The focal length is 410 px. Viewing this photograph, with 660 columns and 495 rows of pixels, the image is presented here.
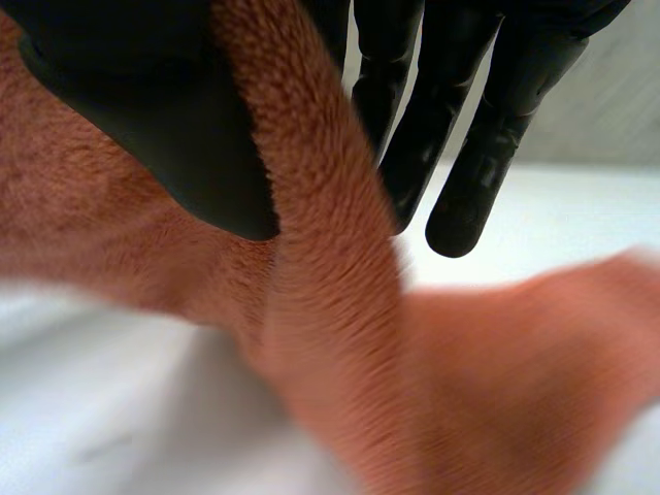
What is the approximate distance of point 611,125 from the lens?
590 millimetres

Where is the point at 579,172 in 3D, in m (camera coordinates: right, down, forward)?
(0.352, -0.099, 0.561)

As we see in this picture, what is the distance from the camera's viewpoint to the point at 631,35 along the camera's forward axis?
0.541m

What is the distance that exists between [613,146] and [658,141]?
5.2cm

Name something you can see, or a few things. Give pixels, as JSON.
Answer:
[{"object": "towel", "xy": [340, 340]}]

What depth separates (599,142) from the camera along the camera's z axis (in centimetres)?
60.5

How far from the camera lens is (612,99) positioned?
578mm

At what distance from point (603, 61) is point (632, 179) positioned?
180 mm

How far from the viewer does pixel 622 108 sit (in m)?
0.576

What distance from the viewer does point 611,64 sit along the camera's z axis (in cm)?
56.3

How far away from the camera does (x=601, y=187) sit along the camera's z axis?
20.04 inches

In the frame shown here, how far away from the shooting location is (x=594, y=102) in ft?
1.935

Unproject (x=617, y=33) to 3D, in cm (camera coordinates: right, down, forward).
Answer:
(39.6, -28.7, 54.8)
